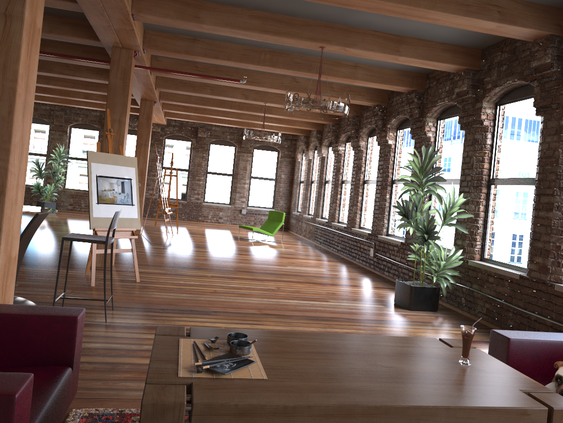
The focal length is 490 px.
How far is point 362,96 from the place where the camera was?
9.05 m

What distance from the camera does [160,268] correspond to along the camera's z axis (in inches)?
284

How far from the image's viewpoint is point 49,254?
7466 mm

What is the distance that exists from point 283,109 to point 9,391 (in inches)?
417

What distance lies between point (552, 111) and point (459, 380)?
3.83m

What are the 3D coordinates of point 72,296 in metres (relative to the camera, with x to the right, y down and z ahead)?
(-2.18, 1.12, 5.08)

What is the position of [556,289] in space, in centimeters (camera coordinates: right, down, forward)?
(265, 97, 470)

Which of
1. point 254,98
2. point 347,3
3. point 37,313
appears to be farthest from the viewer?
point 254,98

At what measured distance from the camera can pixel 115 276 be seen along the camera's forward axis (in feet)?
20.7

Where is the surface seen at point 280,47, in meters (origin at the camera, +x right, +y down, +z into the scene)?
(-0.01, -2.05, 7.06)

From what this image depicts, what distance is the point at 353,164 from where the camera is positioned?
1078 cm

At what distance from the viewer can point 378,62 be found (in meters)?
7.34

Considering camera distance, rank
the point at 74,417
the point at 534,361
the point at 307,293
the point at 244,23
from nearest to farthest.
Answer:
the point at 74,417 < the point at 534,361 < the point at 244,23 < the point at 307,293

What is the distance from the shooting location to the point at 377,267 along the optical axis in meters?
8.96

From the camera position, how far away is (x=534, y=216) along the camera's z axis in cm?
510

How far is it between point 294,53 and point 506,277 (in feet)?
13.9

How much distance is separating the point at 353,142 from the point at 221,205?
673 cm

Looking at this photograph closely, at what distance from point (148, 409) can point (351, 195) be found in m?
9.35

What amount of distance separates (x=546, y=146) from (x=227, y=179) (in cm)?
1236

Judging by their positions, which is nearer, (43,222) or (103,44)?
(103,44)

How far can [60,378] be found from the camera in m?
2.19

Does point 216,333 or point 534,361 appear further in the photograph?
point 534,361

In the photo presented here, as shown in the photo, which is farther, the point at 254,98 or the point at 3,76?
the point at 254,98
